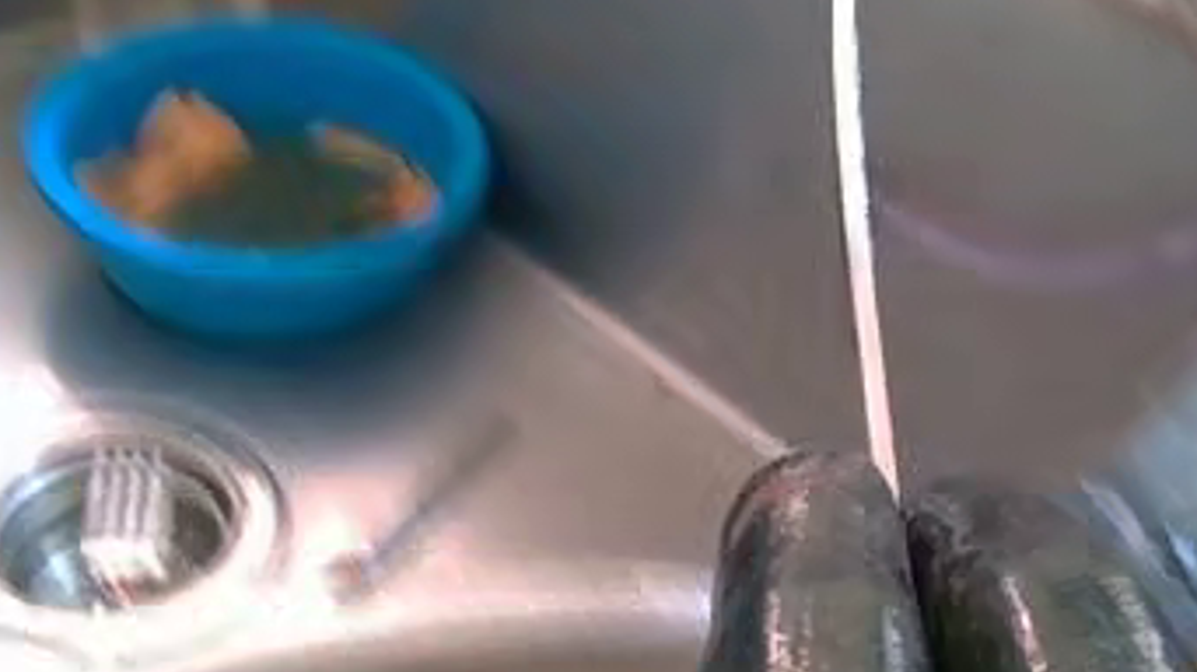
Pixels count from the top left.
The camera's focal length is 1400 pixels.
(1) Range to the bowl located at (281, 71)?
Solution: 58.9 cm
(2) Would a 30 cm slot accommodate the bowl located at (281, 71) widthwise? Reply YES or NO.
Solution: YES
